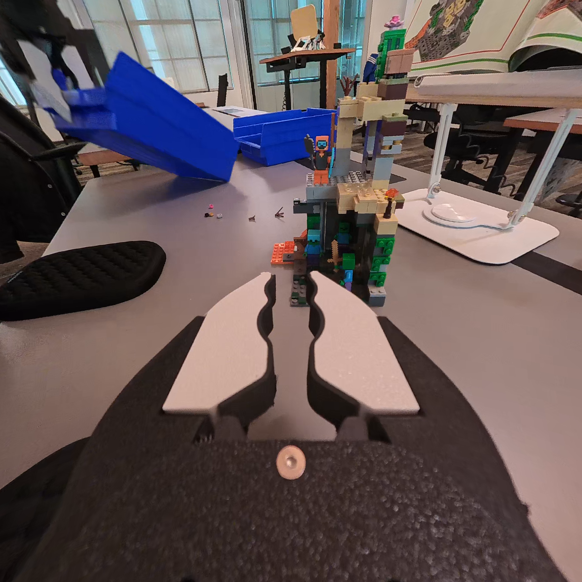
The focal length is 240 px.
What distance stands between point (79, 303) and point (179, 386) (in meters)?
0.288

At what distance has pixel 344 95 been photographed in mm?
4293

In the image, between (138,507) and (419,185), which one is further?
(419,185)

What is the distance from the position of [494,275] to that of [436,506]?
0.320m

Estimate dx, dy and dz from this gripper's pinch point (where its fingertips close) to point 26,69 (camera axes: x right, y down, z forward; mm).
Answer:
(-366, -298, 194)

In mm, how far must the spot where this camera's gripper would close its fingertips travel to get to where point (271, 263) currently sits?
184

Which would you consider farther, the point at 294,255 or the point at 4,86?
the point at 4,86

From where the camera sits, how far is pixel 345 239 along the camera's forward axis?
0.297 metres

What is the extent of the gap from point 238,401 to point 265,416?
0.128 metres

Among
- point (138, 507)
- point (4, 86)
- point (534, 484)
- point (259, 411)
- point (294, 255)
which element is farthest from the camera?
point (4, 86)

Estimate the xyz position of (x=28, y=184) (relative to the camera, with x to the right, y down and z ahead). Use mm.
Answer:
(-1049, -426, 976)

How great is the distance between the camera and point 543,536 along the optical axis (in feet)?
0.411

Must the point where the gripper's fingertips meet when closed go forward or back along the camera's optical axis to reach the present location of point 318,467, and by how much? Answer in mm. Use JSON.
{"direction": "back", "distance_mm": 96}

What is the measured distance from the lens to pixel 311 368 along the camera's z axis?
0.075 metres

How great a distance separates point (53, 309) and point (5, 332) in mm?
47

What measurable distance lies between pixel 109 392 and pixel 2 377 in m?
0.107

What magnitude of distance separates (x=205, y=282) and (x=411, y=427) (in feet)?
0.926

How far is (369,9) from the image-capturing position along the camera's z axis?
168.17 inches

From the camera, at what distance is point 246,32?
4.322 m

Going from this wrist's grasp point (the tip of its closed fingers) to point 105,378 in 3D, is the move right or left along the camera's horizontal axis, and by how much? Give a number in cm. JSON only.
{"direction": "left", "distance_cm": 16.0}

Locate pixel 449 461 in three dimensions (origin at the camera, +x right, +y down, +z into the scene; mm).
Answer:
(35, 37, 53)

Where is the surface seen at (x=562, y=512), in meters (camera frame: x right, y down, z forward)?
(0.146, 0.119, 0.131)

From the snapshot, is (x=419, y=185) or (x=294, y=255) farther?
(x=419, y=185)

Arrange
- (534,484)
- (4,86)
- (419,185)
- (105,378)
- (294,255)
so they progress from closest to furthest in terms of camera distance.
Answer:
(534,484) → (105,378) → (294,255) → (419,185) → (4,86)

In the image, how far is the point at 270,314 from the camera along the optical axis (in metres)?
0.102

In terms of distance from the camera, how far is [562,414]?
0.547ft

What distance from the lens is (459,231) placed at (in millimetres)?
352
